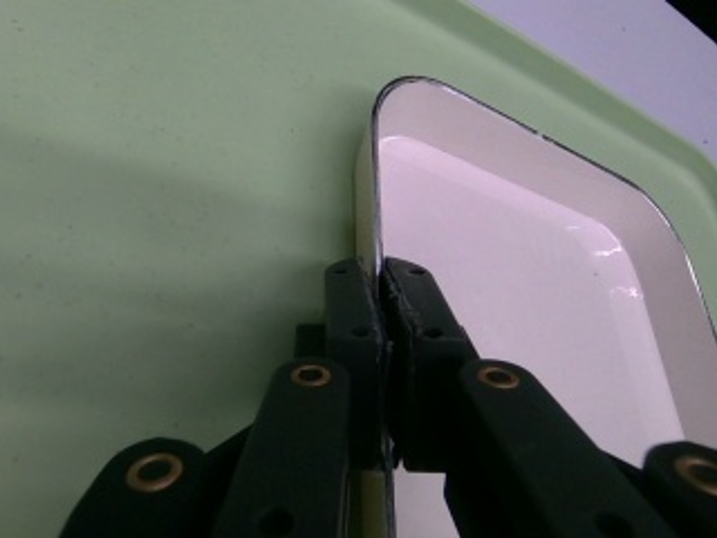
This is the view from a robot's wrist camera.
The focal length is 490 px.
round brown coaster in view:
no
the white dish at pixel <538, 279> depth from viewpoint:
17.3 centimetres
